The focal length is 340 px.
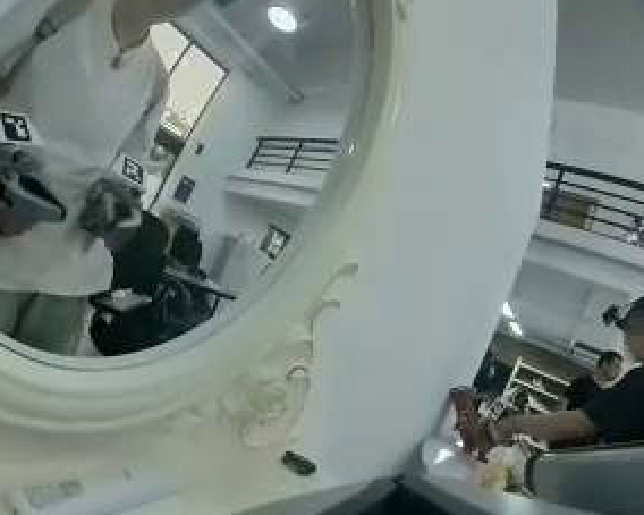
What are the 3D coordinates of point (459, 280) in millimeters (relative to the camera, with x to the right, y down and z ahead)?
(388, 58, 922)

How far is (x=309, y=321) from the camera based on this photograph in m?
0.474

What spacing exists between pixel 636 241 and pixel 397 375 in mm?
3450

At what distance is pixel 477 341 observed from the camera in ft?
4.474

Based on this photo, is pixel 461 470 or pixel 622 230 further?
pixel 622 230

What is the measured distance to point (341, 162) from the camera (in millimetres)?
477

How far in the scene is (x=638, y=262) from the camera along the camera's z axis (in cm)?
238.9

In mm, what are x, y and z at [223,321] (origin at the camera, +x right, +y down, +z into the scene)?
(-120, 74, 410)

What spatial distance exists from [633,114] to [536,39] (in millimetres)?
2925

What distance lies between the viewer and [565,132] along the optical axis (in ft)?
10.012

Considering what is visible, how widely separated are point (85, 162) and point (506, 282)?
160.9 cm

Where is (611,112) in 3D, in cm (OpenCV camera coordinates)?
(278.3, -159.8, 264.4)

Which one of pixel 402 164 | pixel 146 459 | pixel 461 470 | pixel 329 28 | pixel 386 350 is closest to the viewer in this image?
pixel 146 459

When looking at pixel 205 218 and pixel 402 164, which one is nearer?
pixel 205 218

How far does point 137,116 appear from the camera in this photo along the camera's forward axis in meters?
0.304

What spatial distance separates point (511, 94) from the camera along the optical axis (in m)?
0.844

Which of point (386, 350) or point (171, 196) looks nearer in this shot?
point (171, 196)

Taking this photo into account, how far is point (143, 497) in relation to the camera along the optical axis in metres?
0.270

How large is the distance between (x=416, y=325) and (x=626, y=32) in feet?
12.235

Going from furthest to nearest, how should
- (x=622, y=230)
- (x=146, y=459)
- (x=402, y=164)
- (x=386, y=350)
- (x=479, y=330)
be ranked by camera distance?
(x=622, y=230), (x=479, y=330), (x=386, y=350), (x=402, y=164), (x=146, y=459)

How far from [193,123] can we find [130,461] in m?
0.345

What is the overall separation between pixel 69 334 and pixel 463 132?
2.407ft

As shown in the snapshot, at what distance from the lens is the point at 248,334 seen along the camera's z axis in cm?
40.8
